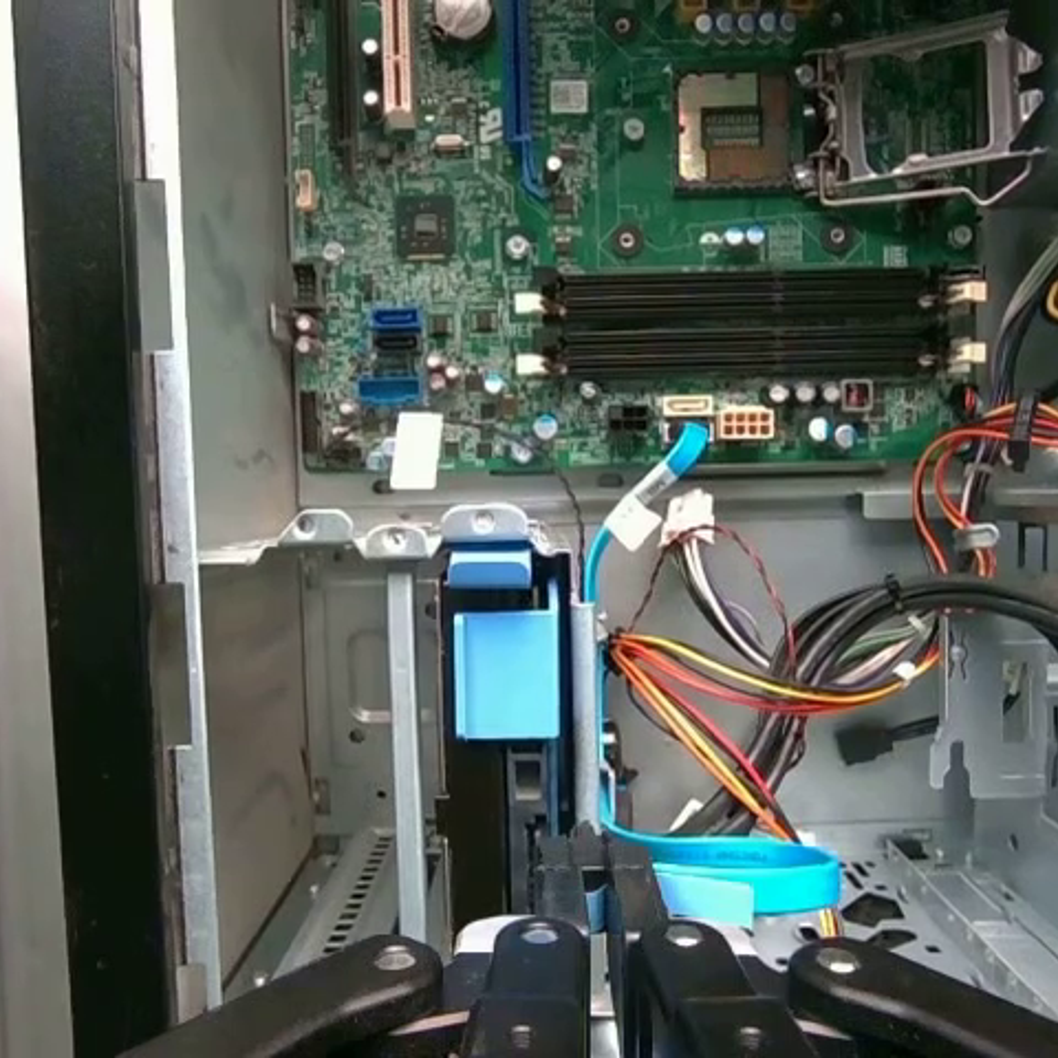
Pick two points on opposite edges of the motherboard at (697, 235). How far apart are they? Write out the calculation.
True span ≈ 24.4 cm
Opposite edges: (292, 235), (977, 235)
Apparent span = 977 − 292 = 685 px
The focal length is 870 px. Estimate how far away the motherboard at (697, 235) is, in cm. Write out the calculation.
Distance = focal length × true span ÷ apparent span = 870 × 24.4 ÷ 685 = 31.0 cm
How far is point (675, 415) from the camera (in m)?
0.306
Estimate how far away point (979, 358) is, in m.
0.293
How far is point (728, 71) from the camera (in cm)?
30.5
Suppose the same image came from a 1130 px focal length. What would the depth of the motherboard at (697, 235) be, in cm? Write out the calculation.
Distance = focal length × true span ÷ apparent span = 1130 × 24.4 ÷ 685 = 40.3 cm
